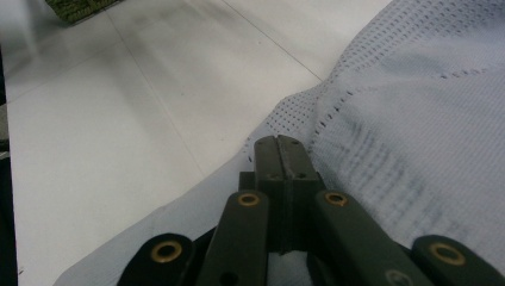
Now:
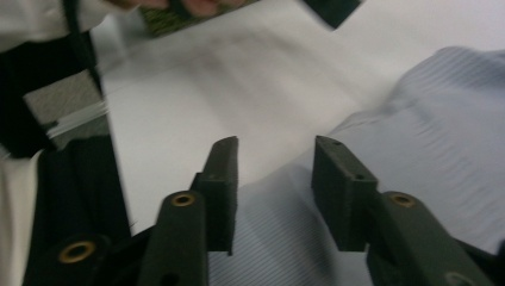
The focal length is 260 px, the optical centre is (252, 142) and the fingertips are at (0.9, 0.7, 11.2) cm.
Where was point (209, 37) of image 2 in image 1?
[132, 16]
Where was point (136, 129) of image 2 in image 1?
[38, 142]
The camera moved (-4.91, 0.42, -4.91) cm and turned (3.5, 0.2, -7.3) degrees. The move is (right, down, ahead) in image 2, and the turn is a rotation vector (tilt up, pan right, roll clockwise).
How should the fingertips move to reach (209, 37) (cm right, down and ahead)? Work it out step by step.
Same point in image 1: (132, 16)
Lens distortion: small
With the camera's turn undone = (132, 16) rotated by (-3.5, -0.2, 7.3) degrees = (150, 21)
Shift in x = 150 - 209 = -59 px
Pixels from centre = 150 - 252 = -102 px
Depth = (focal length * move right - pixels from centre * move ahead) / shift = (260 * (-4.91) - (-102) * (-4.91)) / (-59) = (-1276.6 - 500.82) / (-59) = -1777.42 / (-59) = 30.1 cm
Right of the camera = (x - centre x) * depth / focal length = (209 - 252) * 30.1 / 260 = -5.0 cm
Down from the camera = (y - centre y) * depth / focal length = (37 - 142) * 30.1 / 260 = -12.2 cm
From the fingertips = (right, down, depth) - fingertips = (-5.0, -12.2, 30.1) - (0.9, 0.7, 11.2) = (-5.9, -12.9, 18.9) cm
Between the fingers? no
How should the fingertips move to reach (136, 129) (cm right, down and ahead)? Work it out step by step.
Same point in image 1: (38, 142)
Lens distortion: small
With the camera's turn undone = (38, 142) rotated by (-3.5, -0.2, 7.3) degrees = (37, 131)
Shift in x = 37 - 136 = -99 px
Pixels from centre = 37 - 252 = -215 px
Depth = (focal length * move right - pixels from centre * move ahead) / shift = (260 * (-4.91) - (-215) * (-4.91)) / (-99) = (-1276.6 - 1055.65) / (-99) = -2332.25 / (-99) = 23.6 cm
Right of the camera = (x - centre x) * depth / focal length = (136 - 252) * 23.6 / 260 = -10.5 cm
Down from the camera = (y - centre y) * depth / focal length = (129 - 142) * 23.6 / 260 = -1.2 cm
From the fingertips = (right, down, depth) - fingertips = (-10.5, -1.2, 23.6) - (0.9, 0.7, 11.2) = (-11.4, -1.9, 12.4) cm
Between the fingers? no
